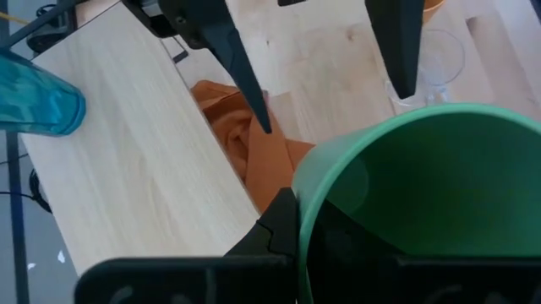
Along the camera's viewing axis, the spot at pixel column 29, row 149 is 307 millimeters out.
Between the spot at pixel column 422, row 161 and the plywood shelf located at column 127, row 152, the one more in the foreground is the spot at pixel column 422, row 161.
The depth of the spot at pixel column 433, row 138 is 110 millimeters.
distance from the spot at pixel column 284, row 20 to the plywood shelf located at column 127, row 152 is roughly 326 millimeters
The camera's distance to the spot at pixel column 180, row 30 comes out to 148 millimeters.
